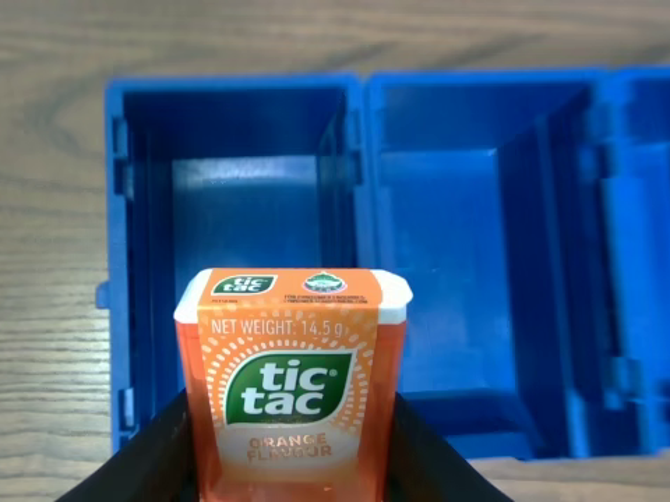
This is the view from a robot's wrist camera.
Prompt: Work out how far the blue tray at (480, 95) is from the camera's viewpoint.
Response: 20 cm

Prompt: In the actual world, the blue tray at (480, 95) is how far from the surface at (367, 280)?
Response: 14 cm

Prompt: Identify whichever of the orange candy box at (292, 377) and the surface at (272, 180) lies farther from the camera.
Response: The surface at (272, 180)

